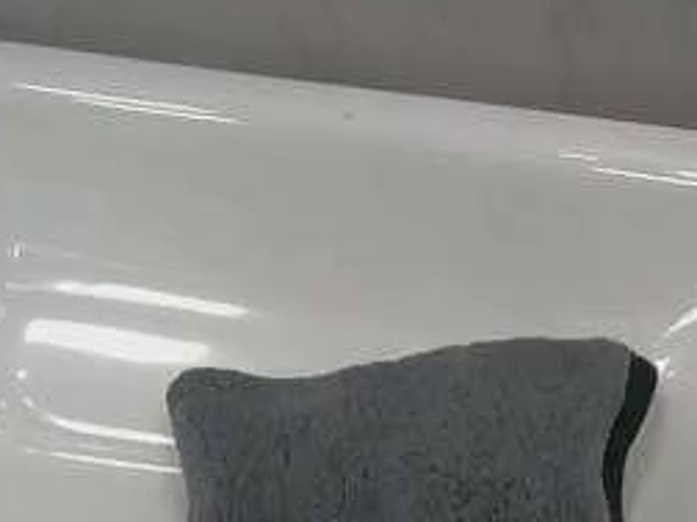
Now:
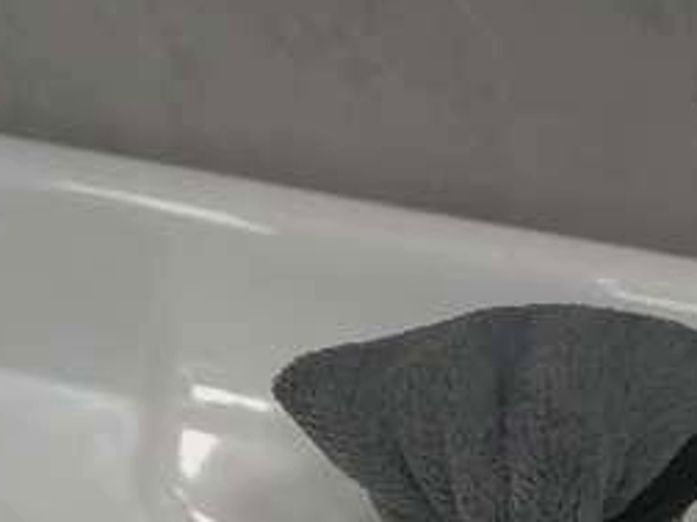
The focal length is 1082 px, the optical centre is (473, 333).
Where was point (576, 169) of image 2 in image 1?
[417, 22]
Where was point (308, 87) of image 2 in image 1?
out of view
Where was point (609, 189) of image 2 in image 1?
[455, 42]
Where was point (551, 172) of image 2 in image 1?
[391, 26]
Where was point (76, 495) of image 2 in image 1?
out of view
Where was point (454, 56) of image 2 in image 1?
out of view
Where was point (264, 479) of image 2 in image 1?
[102, 367]
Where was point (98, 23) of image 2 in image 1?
out of view
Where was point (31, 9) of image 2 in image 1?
out of view
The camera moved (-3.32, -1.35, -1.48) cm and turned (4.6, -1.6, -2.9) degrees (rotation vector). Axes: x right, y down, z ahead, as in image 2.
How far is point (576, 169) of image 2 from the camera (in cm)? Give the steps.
Same point in image 1: (417, 22)
Lens distortion: small
Without the rotation = (417, 22) rotated by (-4.6, 1.6, 2.9) degrees = (461, 113)
Shift in x = 461 - 576 = -115 px
Pixels from centre = 461 - 473 = -12 px
Depth = (focal length * move right - pixels from centre * move ahead) / shift = (1082 * (-3.32) - (-12) * (-1.48)) / (-115) = (-3592.24 - 17.76) / (-115) = -3610 / (-115) = 31.4 cm
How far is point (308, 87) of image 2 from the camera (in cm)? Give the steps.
Same point in image 1: out of view, so can't triangulate
Depth ≈ 30.7 cm
